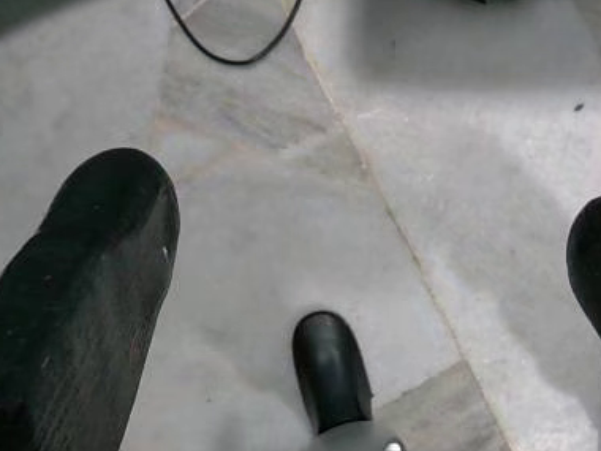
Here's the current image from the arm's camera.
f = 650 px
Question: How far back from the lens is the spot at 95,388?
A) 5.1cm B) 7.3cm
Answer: B

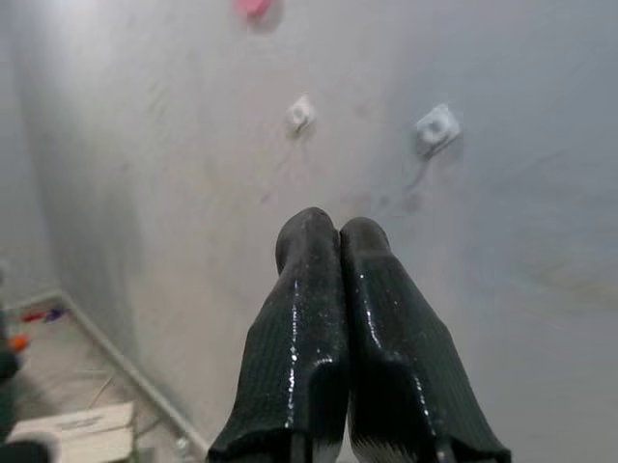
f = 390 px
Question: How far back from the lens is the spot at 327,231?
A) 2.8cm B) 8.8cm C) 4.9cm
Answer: B

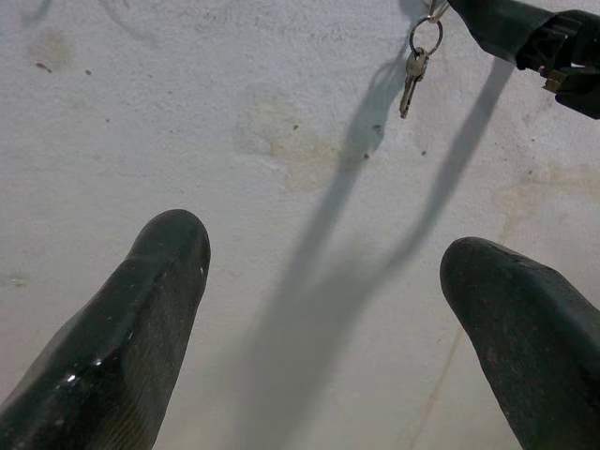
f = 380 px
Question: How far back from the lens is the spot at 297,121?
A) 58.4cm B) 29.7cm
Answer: B

